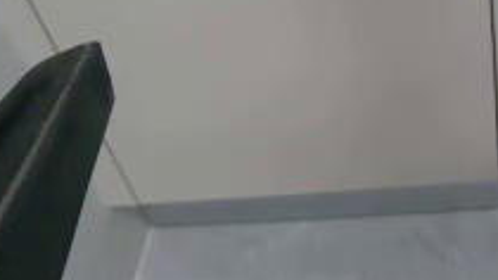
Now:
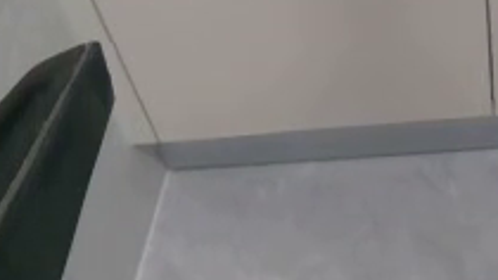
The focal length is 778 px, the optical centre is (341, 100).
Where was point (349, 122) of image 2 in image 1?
[344, 186]
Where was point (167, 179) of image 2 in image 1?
[149, 238]
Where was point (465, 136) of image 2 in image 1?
[470, 195]
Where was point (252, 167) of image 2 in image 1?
[241, 225]
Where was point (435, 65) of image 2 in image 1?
[437, 129]
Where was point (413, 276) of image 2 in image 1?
out of view
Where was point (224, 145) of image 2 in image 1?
[210, 204]
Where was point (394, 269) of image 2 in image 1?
out of view
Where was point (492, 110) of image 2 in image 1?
out of view
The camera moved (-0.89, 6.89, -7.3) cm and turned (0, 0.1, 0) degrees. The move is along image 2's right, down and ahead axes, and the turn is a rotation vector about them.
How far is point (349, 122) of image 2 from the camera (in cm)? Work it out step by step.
In image 1: (344, 186)
Lens distortion: small
Without the rotation = (344, 186) rotated by (0, -0.1, 0) degrees = (343, 186)
Disparity in y = 186 − 122 = 64 px
Pixels from centre = 186 − 100 = 86 px
Depth = (focal length × move down − pixels from centre × move ahead) / disparity = (778 × 6.89 − 86 × (-7.3)) / 64 = (5360.42 − (-627.8)) / 64 = 5988.22 / 64 = 93.6 cm
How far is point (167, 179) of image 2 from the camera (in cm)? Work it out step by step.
In image 1: (149, 238)
Lens distortion: small
Without the rotation = (149, 238) rotated by (0, -0.1, 0) degrees = (148, 238)
Disparity in y = 238 − 179 = 59 px
Pixels from centre = 238 − 100 = 138 px
Depth = (focal length × move down − pixels from centre × move ahead) / disparity = (778 × 6.89 − 138 × (-7.3)) / 59 = (5360.42 − (-1007.4)) / 59 = 6367.82 / 59 = 107.9 cm
